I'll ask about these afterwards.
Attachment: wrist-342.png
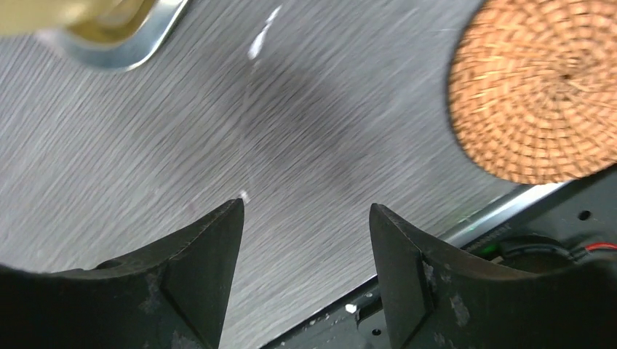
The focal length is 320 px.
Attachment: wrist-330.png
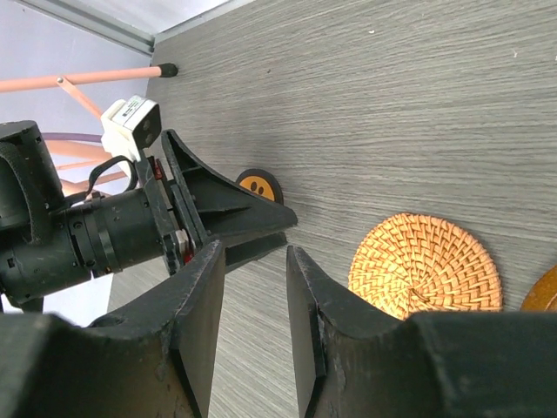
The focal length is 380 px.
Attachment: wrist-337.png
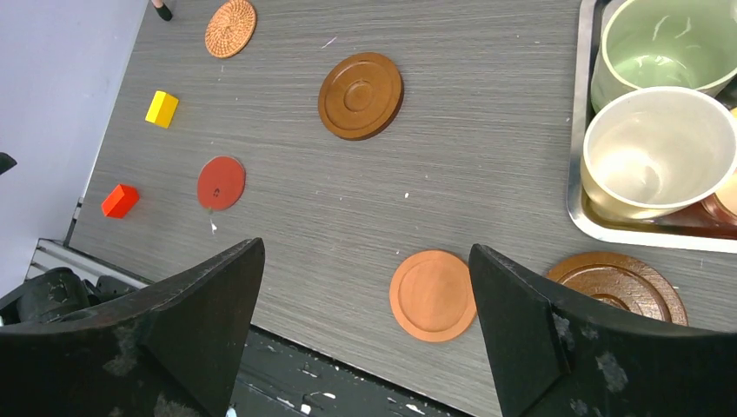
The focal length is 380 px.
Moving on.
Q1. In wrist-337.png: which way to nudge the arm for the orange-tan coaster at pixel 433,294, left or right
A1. Right.

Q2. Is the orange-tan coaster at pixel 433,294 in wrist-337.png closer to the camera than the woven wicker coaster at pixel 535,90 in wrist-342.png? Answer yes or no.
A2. No.

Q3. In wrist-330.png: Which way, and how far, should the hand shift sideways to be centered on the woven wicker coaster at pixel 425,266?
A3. Right by 10.6 cm.

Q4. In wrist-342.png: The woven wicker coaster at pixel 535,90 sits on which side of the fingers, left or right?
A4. Right.

